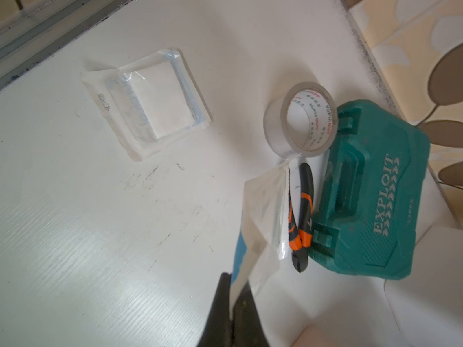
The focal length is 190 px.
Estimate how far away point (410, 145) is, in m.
0.321
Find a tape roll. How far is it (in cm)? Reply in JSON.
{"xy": [301, 119], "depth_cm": 31.2}
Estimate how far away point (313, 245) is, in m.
0.300
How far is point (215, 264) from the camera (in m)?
0.266
